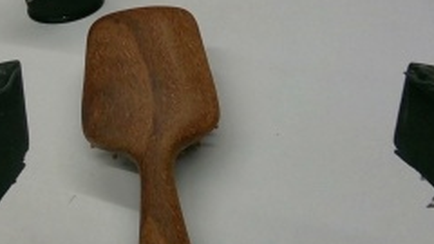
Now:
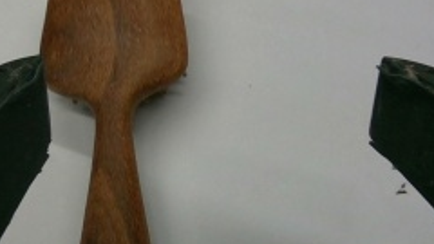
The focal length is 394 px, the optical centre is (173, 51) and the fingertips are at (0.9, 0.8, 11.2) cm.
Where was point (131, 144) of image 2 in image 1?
[175, 192]
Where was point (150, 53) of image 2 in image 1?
[186, 107]
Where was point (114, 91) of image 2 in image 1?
[156, 143]
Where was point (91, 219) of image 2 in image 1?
out of view
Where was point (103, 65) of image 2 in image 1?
[144, 120]
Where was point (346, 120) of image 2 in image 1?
[374, 162]
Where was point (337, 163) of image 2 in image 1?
[371, 204]
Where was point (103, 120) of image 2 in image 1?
[148, 171]
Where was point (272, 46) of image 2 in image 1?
[294, 96]
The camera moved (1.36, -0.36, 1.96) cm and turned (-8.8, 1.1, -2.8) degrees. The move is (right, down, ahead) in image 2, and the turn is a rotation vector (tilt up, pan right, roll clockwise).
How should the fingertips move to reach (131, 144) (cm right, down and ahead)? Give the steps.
Match in image 1: (175, 192)
Lens distortion: small
With the camera's turn undone = (175, 192) rotated by (8.8, -1.1, 2.8) degrees = (162, 127)
Parallax in x = 162 - 131 = 31 px
Pixels from centre = 162 - 173 = -11 px
Depth = (focal length * move right - pixels from centre * move ahead) / parallax = (394 * 1.36 - (-11) * 1.96) / 31 = (535.84 - (-21.56)) / 31 = 557.4 / 31 = 18.0 cm
Right of the camera = (x - centre x) * depth / focal length = (131 - 173) * 18.0 / 394 = -1.9 cm
Down from the camera = (y - centre y) * depth / focal length = (144 - 51) * 18.0 / 394 = 4.2 cm
Offset = (right, down, depth) - fingertips = (-1.9, 4.2, 18.0) - (0.9, 0.8, 11.2) = (-2.8, 3.4, 6.8) cm
If I closed now, would that point be between the fingertips? no
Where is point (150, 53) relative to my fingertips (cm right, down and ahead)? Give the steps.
Match in image 1: (186, 107)
Lens distortion: small
With the camera's turn undone = (186, 107) rotated by (8.8, -1.1, 2.8) degrees = (177, 47)
Parallax in x = 177 - 150 = 27 px
Pixels from centre = 177 - 173 = 4 px
Depth = (focal length * move right - pixels from centre * move ahead) / parallax = (394 * 1.36 - 4 * 1.96) / 27 = (535.84 - 7.84) / 27 = 528 / 27 = 19.6 cm
Right of the camera = (x - centre x) * depth / focal length = (150 - 173) * 19.6 / 394 = -1.1 cm
Down from the camera = (y - centre y) * depth / focal length = (53 - 51) * 19.6 / 394 = 0.1 cm
Offset = (right, down, depth) - fingertips = (-1.1, 0.1, 19.6) - (0.9, 0.8, 11.2) = (-2.0, -0.7, 8.4) cm
If I closed now, would that point be between the fingertips? no
